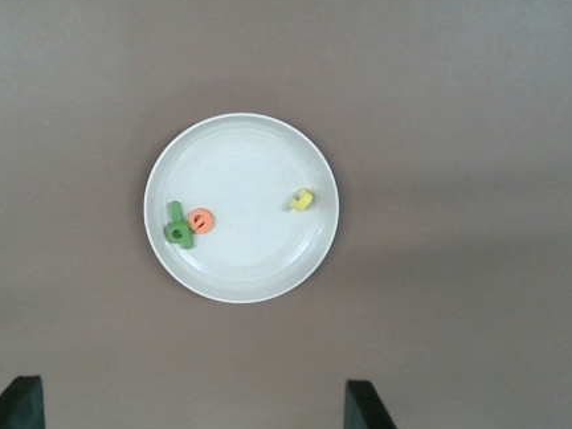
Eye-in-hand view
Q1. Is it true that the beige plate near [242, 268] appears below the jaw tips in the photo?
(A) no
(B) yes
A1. A

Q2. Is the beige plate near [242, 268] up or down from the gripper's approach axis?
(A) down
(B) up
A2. A

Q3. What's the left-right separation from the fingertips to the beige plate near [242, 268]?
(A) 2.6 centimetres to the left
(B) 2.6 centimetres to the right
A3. B

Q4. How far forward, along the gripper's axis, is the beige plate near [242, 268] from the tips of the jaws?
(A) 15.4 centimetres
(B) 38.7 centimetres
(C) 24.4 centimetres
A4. B

